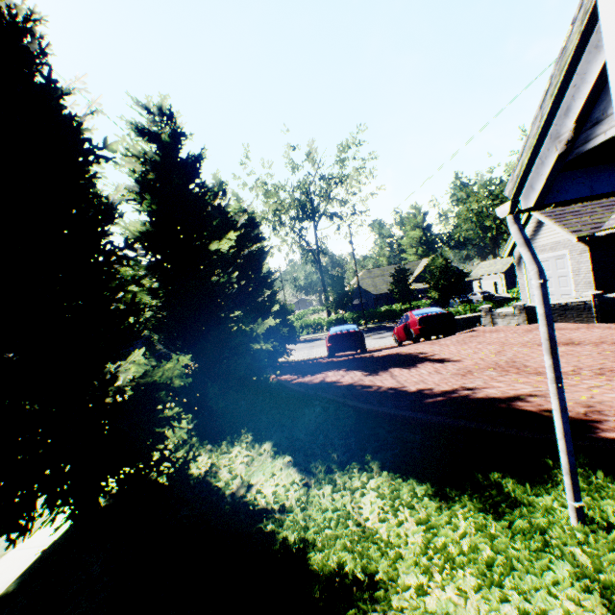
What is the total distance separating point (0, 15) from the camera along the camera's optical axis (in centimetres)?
459

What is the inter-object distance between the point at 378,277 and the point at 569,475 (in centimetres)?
4951

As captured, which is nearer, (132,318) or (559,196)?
(559,196)

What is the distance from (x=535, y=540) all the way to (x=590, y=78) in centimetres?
393

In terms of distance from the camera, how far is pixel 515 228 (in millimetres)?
3158

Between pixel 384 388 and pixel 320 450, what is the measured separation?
279 centimetres

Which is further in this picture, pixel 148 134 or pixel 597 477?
pixel 148 134

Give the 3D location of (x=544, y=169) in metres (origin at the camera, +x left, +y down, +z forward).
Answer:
(-2.07, -1.21, 2.69)

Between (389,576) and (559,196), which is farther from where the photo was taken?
(389,576)

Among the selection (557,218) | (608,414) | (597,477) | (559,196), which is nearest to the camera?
(559,196)

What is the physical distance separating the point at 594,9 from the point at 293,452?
20.9ft

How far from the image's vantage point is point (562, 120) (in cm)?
243

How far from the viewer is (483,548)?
123 inches

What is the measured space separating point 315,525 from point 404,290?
3213 centimetres

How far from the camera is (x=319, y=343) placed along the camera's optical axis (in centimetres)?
2959

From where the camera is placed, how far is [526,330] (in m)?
11.6

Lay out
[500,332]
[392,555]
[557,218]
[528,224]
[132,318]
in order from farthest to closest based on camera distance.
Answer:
[528,224] > [557,218] > [500,332] > [132,318] > [392,555]

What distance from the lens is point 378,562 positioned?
3348mm

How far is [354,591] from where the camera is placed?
314 centimetres

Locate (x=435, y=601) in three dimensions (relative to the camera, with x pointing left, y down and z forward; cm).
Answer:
(-118, 270, 283)

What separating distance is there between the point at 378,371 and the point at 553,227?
1240 centimetres

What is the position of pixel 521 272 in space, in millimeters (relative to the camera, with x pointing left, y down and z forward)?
(-12820, -2103, 18438)

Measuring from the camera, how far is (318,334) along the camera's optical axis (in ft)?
119
